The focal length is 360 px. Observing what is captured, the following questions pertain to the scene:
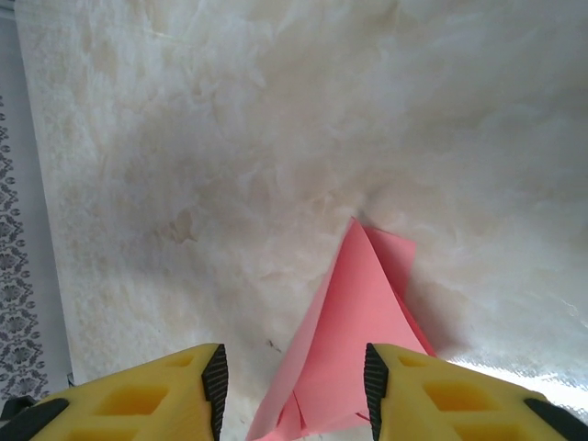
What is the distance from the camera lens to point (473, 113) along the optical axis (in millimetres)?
133

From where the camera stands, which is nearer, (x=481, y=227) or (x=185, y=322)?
(x=481, y=227)

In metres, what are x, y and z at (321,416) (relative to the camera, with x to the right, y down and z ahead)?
(0.015, 0.109, 0.203)

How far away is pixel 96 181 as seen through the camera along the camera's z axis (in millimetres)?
445

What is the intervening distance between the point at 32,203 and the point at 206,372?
0.782 meters

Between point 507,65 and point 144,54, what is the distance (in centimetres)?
29.4

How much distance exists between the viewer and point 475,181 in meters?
0.135

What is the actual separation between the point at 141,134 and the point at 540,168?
12.55 inches

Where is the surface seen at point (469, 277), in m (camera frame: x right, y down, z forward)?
(0.069, 0.021, 0.141)

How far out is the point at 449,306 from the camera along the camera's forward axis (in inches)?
5.84

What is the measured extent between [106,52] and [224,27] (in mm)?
216

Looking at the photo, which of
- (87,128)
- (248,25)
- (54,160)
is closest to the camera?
(248,25)

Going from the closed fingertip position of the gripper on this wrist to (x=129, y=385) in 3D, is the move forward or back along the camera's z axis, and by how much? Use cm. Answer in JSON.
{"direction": "back", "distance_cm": 2.2}

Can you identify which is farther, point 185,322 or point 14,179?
point 14,179

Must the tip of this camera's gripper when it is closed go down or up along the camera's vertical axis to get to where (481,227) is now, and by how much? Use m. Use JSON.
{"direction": "up", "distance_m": 0.034}

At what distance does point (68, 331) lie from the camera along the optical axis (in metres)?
0.659

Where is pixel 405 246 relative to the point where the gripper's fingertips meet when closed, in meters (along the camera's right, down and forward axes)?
(0.048, -0.026, 0.066)

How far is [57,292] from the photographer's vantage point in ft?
2.324

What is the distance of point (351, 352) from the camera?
7.24 inches

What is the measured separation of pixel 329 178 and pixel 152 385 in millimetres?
134

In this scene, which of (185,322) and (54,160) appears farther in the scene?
(54,160)

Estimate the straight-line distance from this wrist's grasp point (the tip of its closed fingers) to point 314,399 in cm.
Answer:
12.9

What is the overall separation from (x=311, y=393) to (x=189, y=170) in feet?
0.601

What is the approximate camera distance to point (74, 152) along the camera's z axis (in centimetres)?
49.6

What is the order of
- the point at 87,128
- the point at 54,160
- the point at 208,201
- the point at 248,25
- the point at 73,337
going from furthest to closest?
the point at 73,337 → the point at 54,160 → the point at 87,128 → the point at 208,201 → the point at 248,25

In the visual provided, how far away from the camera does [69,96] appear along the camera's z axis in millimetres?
484

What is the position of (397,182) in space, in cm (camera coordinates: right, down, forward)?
(4.5, -1.8, 15.8)
